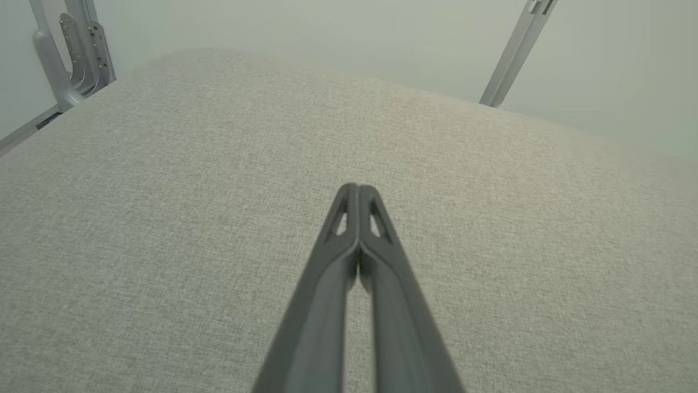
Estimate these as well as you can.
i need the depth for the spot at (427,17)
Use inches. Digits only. 25.9
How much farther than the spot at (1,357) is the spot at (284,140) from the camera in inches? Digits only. 5.8
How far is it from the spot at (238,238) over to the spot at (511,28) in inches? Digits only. 28.5
